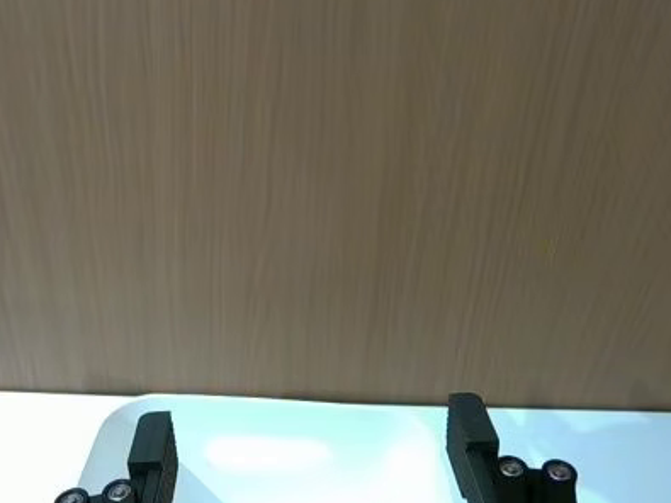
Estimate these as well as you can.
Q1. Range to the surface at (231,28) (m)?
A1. around 0.404 m

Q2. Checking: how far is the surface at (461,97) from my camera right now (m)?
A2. around 0.437 m

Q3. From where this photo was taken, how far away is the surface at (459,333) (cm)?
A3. around 54.4 cm

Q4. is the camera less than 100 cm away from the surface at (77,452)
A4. yes

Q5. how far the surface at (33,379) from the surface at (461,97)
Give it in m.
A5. around 0.406 m

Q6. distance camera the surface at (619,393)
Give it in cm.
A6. around 58.7 cm

